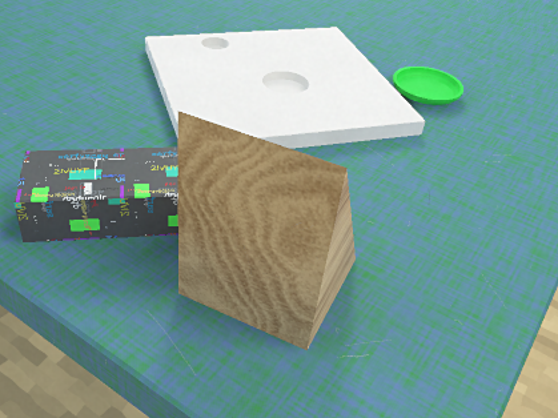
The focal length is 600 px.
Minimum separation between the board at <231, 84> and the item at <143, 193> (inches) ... 1
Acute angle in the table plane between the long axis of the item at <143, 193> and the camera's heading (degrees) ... 74
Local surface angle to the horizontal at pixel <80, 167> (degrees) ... 0
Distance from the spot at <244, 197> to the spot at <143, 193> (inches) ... 4
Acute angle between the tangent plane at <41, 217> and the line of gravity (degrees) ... 0
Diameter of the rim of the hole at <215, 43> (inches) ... 1
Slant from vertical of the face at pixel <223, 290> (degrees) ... 0
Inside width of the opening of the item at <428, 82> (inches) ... 2
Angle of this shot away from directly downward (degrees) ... 51
